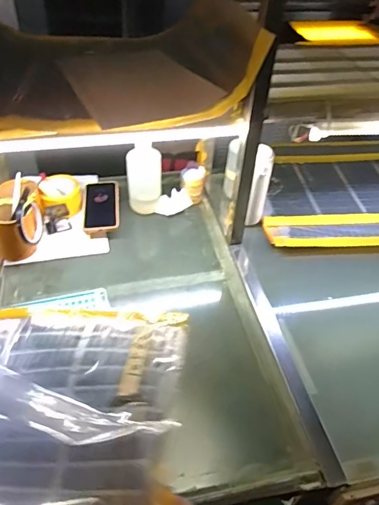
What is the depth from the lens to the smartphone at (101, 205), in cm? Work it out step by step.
Edges: (101, 181), (101, 234)
Actual span parallel to the image plane: about 12.1 cm
Span in pixels = 234 - 181 = 53 px
Focal length: about 420 px
Depth = focal length * actual span / span in pixels = 420 * 12.1 / 53 = 95.9 cm
